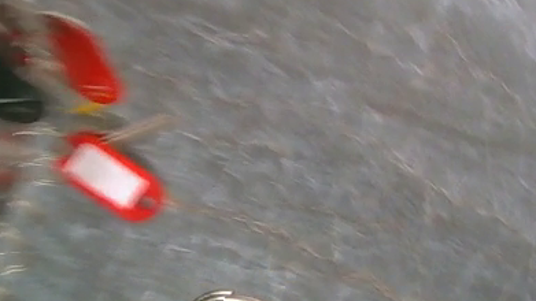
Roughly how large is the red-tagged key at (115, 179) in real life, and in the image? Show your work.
Physical size ≈ 4.7 cm
Opposite edges: (71, 150), (160, 209)
Size in pixels = √((160 - 71)² + (209 - 150)²) = 107 px
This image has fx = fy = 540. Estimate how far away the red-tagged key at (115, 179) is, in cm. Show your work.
Distance from the camera = focal length · physical size / size in pixels = 540 · 4.7 / 107 = 23.7 cm
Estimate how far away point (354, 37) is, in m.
0.280
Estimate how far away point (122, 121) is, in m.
0.251
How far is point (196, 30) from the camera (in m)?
0.272
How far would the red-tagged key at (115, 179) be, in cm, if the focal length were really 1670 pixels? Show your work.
Distance from the camera = focal length · physical size / size in pixels = 1670 · 4.7 / 107 = 73.4 cm
